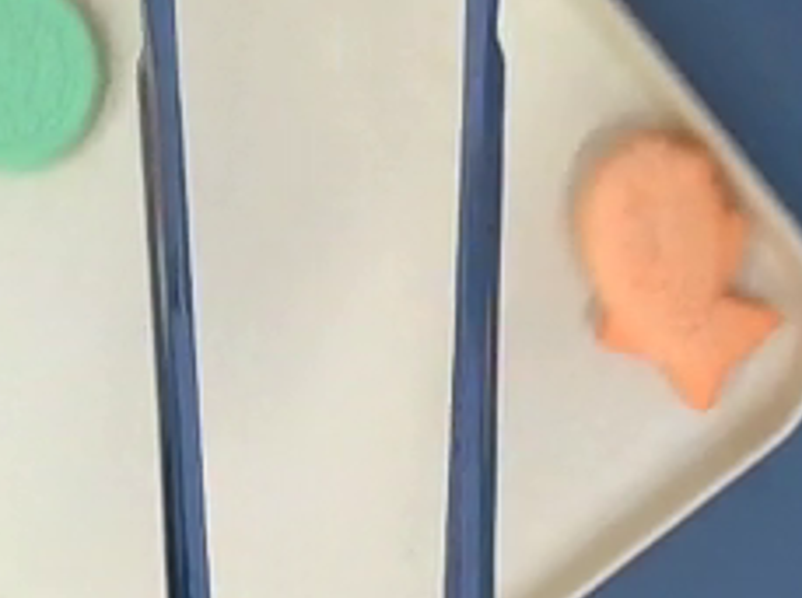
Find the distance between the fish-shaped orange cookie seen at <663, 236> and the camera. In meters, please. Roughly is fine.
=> 0.30 m
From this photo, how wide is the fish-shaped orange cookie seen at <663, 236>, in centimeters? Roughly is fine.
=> 4 cm
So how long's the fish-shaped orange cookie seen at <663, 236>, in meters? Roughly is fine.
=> 0.06 m
